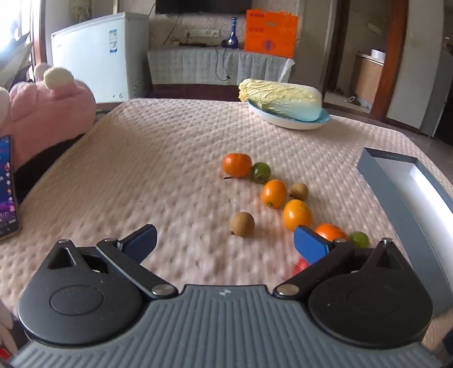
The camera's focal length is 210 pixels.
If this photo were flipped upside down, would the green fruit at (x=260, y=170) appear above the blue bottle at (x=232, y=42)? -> Yes.
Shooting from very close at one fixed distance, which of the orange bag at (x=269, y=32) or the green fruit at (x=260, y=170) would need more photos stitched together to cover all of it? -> The orange bag.
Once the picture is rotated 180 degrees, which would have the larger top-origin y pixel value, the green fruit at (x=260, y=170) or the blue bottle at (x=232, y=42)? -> The blue bottle.
